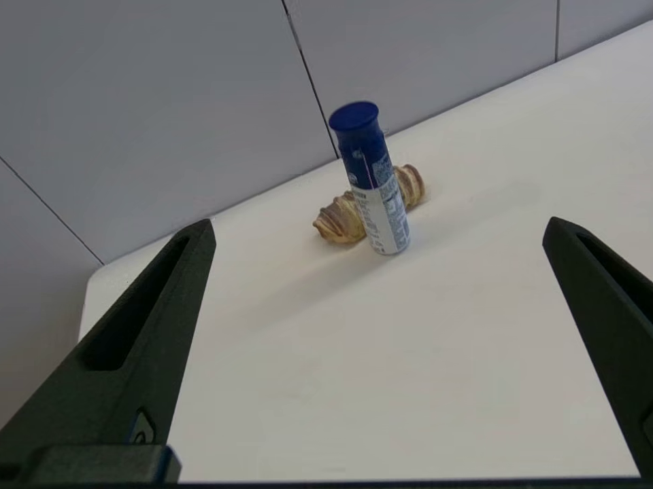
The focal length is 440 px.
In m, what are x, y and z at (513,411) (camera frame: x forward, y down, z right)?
(0.342, 0.135, 0.151)

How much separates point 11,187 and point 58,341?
0.920 ft

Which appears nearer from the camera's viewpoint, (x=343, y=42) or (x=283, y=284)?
(x=283, y=284)

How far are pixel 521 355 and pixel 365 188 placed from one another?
21.5 cm

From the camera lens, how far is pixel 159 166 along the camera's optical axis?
24.45 inches

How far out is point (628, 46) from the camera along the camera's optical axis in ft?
2.195

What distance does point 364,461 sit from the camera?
0.354 metres

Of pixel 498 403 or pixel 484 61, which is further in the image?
pixel 484 61

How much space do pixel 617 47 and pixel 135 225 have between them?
805mm

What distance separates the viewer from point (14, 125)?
21.21 inches

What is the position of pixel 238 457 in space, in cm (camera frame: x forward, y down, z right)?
(39.3, 19.1, -7.8)

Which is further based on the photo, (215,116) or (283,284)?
(215,116)

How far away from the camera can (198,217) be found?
0.686 m

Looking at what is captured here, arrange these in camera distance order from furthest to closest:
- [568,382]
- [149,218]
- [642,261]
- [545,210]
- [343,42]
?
[149,218], [343,42], [545,210], [642,261], [568,382]

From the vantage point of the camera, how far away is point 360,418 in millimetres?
382

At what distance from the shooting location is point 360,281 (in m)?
0.497

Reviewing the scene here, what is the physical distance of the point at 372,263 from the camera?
1.677ft

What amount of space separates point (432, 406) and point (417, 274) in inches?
5.98

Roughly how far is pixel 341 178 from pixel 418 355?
32.9 cm

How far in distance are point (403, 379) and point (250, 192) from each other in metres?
0.405

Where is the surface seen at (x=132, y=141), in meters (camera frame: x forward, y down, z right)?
(0.590, -0.135, -0.254)

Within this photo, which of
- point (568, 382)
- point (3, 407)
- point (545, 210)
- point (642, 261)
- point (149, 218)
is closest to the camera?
point (568, 382)

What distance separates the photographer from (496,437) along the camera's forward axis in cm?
33.3
